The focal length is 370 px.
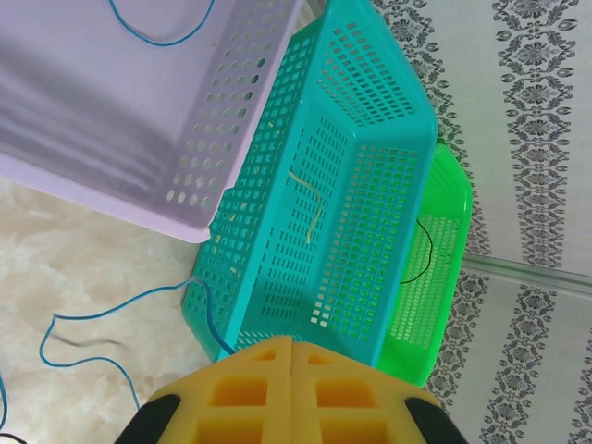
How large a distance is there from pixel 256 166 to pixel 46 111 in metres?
0.15

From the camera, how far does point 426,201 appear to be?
0.69 meters

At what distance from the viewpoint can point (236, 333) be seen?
0.832 ft

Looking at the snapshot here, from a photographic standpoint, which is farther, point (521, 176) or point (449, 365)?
point (449, 365)

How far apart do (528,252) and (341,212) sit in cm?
52.2

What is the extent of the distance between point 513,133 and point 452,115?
0.282 feet

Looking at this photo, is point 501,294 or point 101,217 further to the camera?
point 501,294

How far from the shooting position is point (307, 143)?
437 mm

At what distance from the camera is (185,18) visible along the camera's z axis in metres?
0.30

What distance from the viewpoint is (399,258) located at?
1.474 feet

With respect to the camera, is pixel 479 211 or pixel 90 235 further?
pixel 479 211

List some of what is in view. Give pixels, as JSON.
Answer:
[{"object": "strand", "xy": [57, 317]}]

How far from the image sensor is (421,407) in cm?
6.2

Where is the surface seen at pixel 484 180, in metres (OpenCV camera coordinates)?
(0.337, -0.077, 0.627)

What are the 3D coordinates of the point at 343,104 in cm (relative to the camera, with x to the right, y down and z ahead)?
(6.6, -14.9, 44.6)

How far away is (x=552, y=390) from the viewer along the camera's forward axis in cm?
70.5

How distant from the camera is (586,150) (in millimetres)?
476

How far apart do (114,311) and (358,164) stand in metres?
0.35
